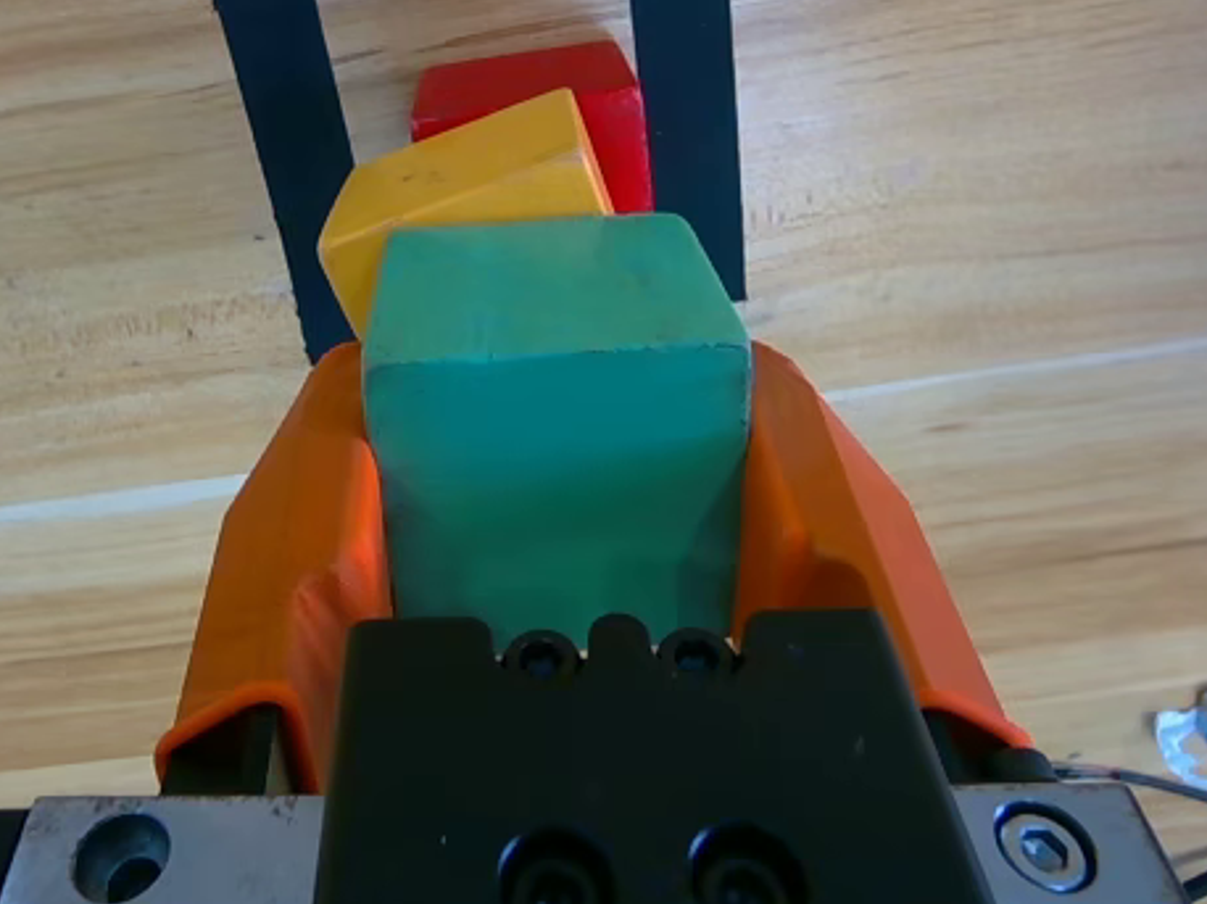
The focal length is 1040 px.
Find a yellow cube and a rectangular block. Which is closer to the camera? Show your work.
Yellow cube: pixel (520, 164), depth ≈ 14.3 cm
Rectangular block: pixel (560, 362), depth ≈ 11.3 cm
Depths: 11.3 < 14.3
Closer: rectangular block
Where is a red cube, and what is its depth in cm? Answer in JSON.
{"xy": [462, 93], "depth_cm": 19.1}
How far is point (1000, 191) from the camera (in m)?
0.23
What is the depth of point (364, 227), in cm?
14.5
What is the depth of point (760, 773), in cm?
6.8
